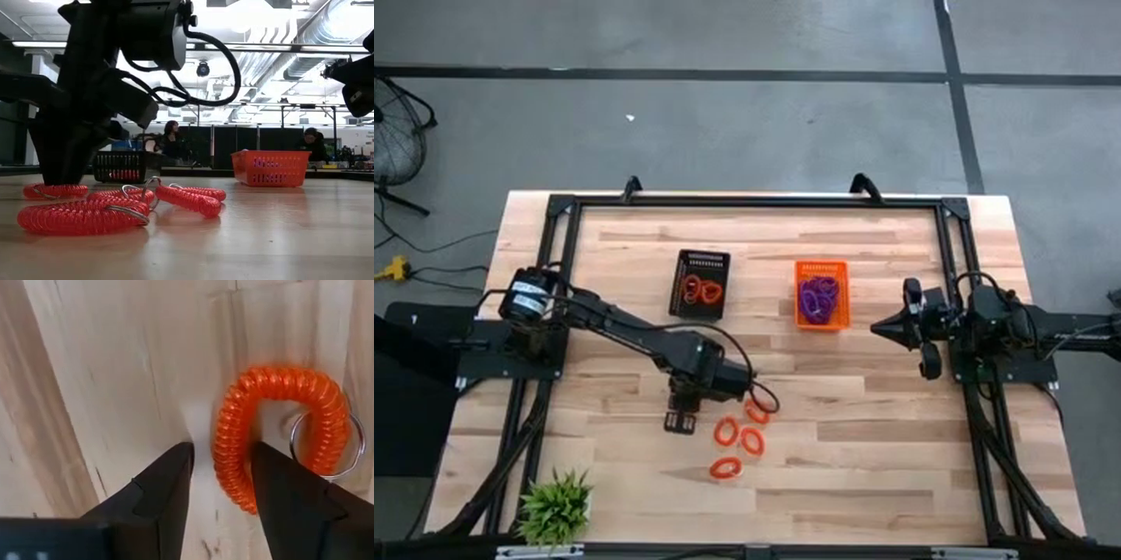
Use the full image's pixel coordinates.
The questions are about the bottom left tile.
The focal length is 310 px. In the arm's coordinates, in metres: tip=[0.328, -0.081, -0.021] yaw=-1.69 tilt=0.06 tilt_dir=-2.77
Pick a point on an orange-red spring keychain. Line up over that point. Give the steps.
Orange-red spring keychain: at (234, 428)
Going straight down, the gripper lands at: (225, 458)
Gap right in the image ≈ -0.001 m
Gap up in the image ≈ 0.024 m
Image right, in the arm's axes = (cos(yaw), sin(yaw)) = (cos(-1.69), sin(-1.69)) = (-0.119, -0.993)
Image up, in the arm's axes = (-sin(yaw), cos(yaw)) = (0.993, -0.119)
Move = gap right × image right + gap up × image up = -0.001 × (-0.119, -0.993) + 0.024 × (0.993, -0.119) = (0.024, -0.002) m
Goal = tip + move = (0.328, -0.081) + (0.024, -0.002) = (0.352, -0.083) m
Distance to move = √(0.024² + (-0.002)²) = 0.024 m
Already lined up (within 0.02 m)? 0.024 ≥ 0.02, so no
